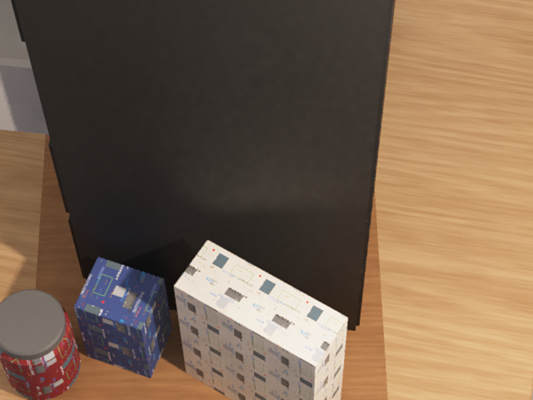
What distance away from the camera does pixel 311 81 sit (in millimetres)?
1221

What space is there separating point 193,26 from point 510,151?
66.7cm

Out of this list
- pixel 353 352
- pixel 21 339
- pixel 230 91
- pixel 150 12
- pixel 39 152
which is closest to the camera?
pixel 150 12

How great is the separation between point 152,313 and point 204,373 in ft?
0.325

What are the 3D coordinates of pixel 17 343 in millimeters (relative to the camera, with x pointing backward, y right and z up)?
(-1496, -251, -144)

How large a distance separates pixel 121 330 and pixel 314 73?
0.427m

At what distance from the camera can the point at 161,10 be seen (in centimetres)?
116.4

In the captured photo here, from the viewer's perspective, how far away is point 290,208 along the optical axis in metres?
1.411

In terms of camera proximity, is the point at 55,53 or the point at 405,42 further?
the point at 405,42

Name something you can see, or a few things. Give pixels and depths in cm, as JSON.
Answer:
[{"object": "jar", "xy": [37, 345], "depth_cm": 149.5}]

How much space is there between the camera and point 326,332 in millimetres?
1395

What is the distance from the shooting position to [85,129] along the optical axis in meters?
1.335

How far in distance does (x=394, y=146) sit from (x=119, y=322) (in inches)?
16.95

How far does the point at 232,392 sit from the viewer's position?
1.569 m

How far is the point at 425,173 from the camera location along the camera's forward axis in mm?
1728

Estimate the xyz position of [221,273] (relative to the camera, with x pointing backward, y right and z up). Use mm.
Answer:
(-1427, -44, -71)

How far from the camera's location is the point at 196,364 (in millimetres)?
1564

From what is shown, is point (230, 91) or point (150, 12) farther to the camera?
point (230, 91)
